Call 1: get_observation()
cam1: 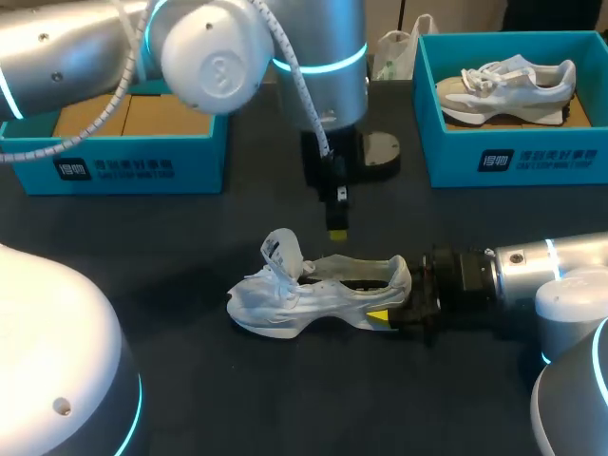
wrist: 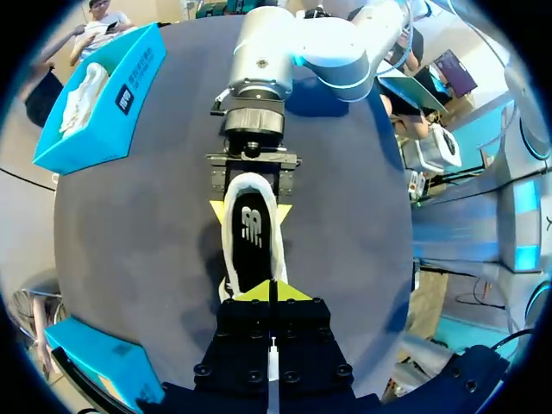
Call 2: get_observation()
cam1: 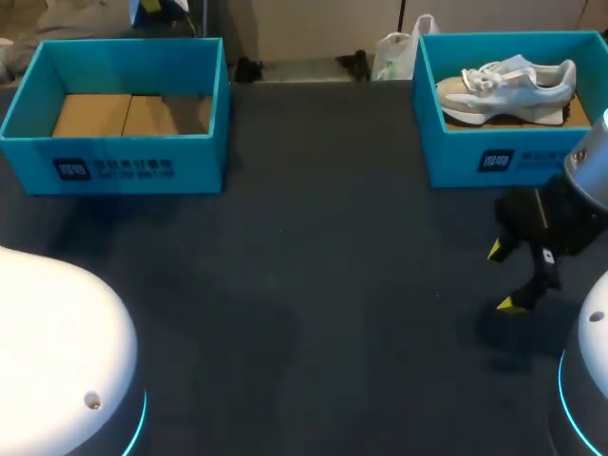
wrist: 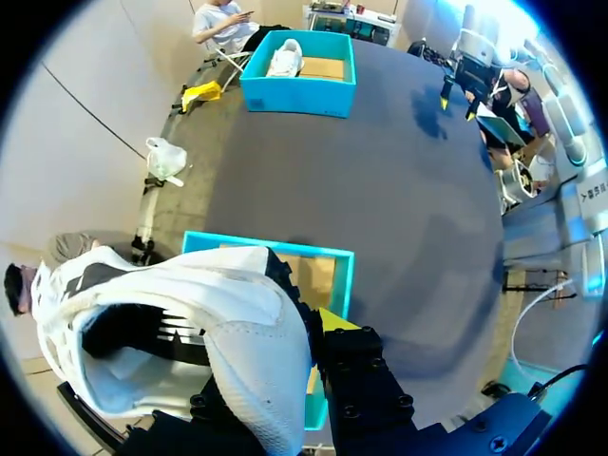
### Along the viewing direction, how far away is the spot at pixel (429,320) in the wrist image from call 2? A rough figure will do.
Maybe 42 cm.

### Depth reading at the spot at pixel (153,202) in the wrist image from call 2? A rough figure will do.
I'd estimate 130 cm.

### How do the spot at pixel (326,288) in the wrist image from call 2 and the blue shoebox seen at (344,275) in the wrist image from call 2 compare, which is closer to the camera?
I'd say the blue shoebox seen at (344,275) in the wrist image from call 2.

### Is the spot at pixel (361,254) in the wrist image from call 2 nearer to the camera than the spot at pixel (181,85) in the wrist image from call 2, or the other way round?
The spot at pixel (361,254) in the wrist image from call 2 is closest.

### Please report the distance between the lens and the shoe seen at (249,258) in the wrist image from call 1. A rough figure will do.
26 cm or so.

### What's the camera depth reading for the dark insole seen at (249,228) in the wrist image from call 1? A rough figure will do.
About 26 cm.

